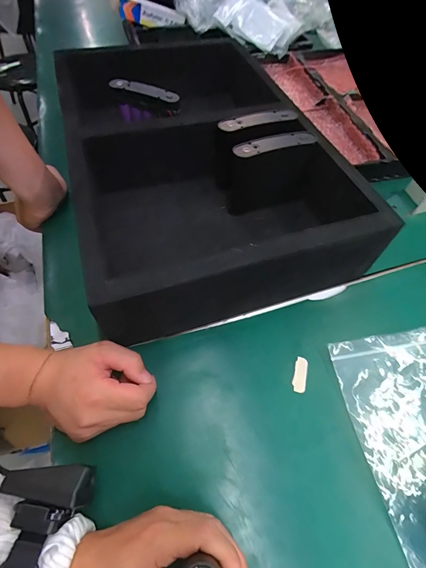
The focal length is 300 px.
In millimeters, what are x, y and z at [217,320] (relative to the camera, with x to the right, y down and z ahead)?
(6, 48, 397)

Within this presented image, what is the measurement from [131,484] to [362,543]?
8.93 inches

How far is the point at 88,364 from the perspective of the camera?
300 mm

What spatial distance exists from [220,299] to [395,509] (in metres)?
0.273

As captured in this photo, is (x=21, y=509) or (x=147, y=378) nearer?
(x=21, y=509)

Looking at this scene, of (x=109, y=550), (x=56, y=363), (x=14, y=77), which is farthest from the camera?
(x=14, y=77)

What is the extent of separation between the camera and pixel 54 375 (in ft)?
0.983

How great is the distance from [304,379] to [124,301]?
0.750ft

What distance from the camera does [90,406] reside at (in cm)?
27.6

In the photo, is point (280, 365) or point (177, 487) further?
point (280, 365)

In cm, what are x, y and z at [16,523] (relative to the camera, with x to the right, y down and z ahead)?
(-15.3, 18.5, 23.4)

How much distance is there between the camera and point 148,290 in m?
0.283

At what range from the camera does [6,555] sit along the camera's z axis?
0.225 metres

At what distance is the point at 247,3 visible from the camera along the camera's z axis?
710 mm

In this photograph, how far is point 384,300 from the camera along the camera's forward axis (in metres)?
0.410

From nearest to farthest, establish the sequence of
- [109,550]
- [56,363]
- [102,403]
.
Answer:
1. [109,550]
2. [102,403]
3. [56,363]

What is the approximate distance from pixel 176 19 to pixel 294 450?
3.087 ft

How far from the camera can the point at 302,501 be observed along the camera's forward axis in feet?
0.975

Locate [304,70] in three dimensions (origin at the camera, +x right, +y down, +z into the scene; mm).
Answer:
(212, -498, 705)

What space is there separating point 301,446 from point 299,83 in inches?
29.87

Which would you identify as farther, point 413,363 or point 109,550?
point 413,363

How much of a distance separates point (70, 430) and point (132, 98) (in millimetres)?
473

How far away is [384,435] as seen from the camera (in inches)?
13.14
